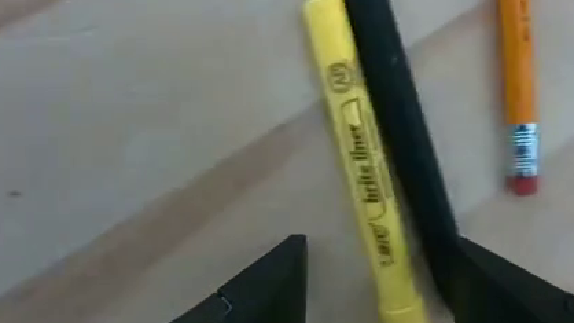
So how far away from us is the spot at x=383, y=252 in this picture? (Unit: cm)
Looks like 11 cm.
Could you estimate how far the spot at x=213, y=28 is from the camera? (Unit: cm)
The spot at x=213, y=28 sits about 10 cm away.
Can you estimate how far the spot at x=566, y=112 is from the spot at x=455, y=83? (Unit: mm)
Around 38 mm, point to point.
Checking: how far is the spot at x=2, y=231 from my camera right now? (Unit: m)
0.10 m.
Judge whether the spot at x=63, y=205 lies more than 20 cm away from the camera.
No.
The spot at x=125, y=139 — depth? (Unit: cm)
Depth: 10 cm.
